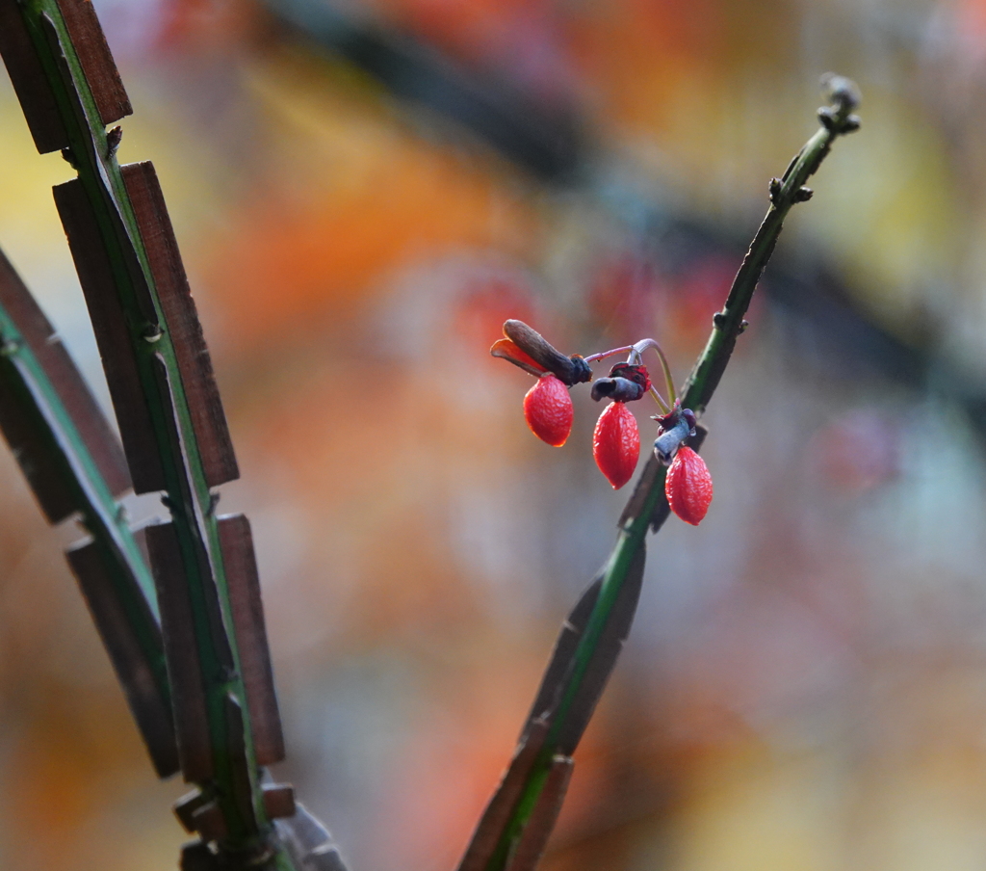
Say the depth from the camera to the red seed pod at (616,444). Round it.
4 in.
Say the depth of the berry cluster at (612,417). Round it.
4 in.
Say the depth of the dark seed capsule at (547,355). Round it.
4 in.
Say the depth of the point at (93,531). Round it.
5 in.
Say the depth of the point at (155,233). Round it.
4 in.
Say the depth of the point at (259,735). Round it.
4 in.
